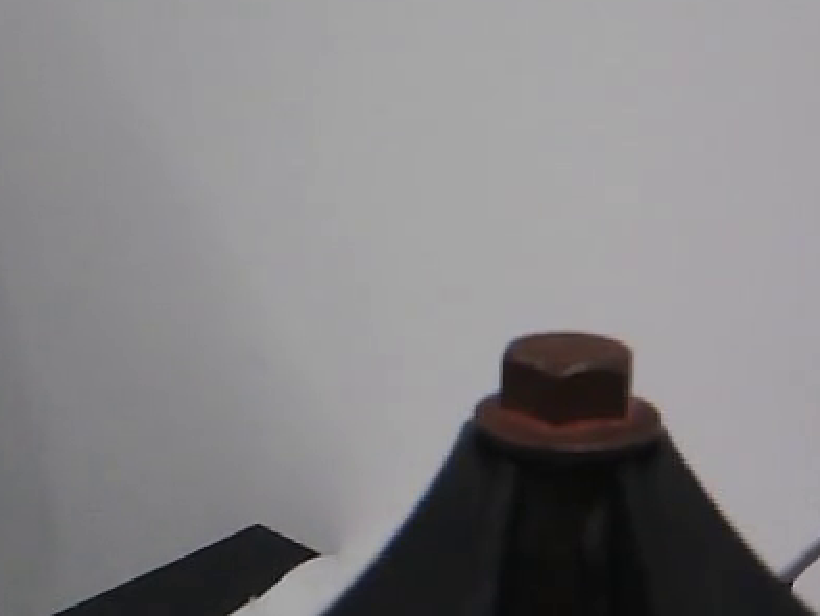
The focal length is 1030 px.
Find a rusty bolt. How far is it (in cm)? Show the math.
Location: (564, 381)
Endpoints: (499, 377), (631, 377)
Span in the image = 631 - 499 = 132 px
Actual span ≈ 1.4 cm
Depth = focal length * actual span / span in the image = 1030 * 1.4 / 132 = 10.9 cm
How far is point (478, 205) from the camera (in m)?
0.704
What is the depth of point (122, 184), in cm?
85.8
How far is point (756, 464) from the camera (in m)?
0.643
